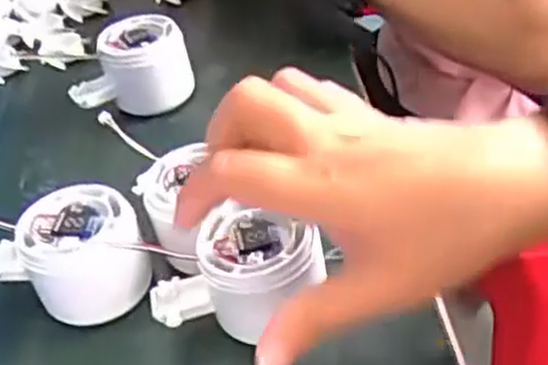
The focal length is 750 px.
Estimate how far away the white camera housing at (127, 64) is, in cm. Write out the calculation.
Edge pixels: (69, 89), (194, 88)
True size: about 8.9 cm
Size in the image = sqrt((194 - 69)^2 + (89 - 88)^2) = 125 px
Depth = focal length * true size / size in the image = 750 * 8.9 / 125 = 53.4 cm
